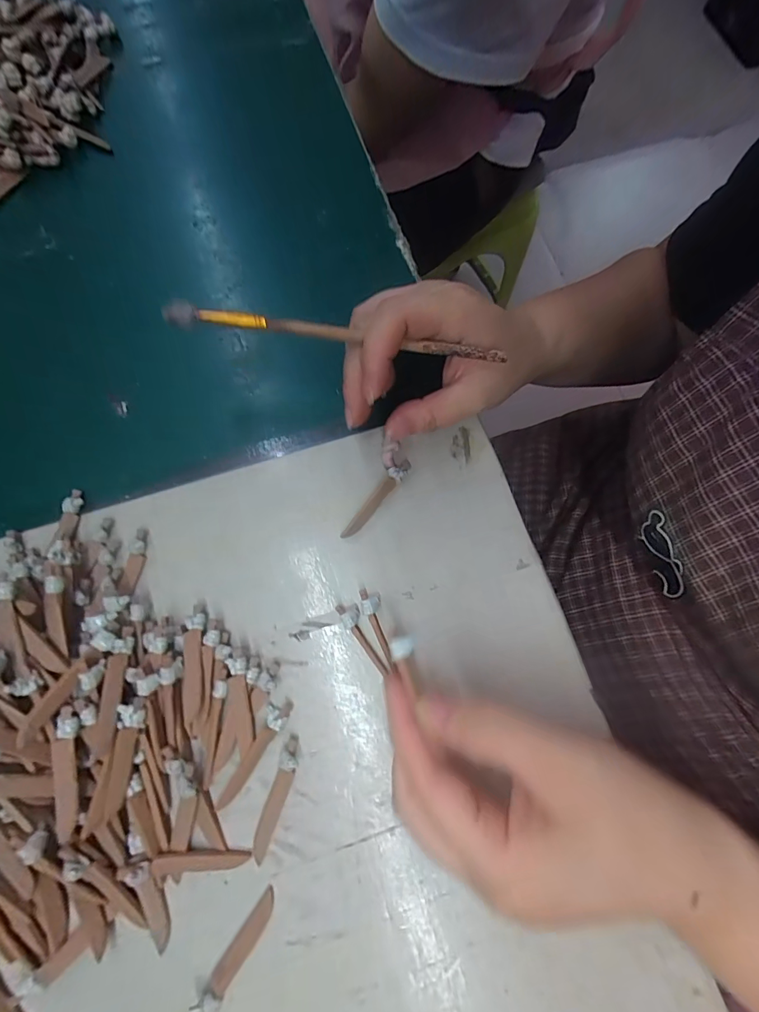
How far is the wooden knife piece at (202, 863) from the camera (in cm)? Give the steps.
Edge pixels: (151, 867), (251, 856)
True size across the view ~ 5.0 cm
Apparent size = sqrt((251 - 151)**2 + (867 - 856)**2) = 101 px
Focal length ~ 420 px
Depth = focal length * true size / apparent size = 420 * 5.0 / 101 = 20.8 cm
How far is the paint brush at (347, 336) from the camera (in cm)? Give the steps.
Edge pixels: (162, 312), (500, 351)
True size across the view ~ 17.1 cm
Apparent size = sqrt((500 - 162)**2 + (351 - 312)**2) = 340 px
Depth = focal length * true size / apparent size = 420 * 17.1 / 340 = 21.1 cm
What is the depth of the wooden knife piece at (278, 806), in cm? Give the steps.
Edge pixels: (297, 735), (255, 863)
True size across the view ~ 6.9 cm
Apparent size = sqrt((297 - 255)**2 + (863 - 735)**2) = 135 px
Depth = focal length * true size / apparent size = 420 * 6.9 / 135 = 21.5 cm
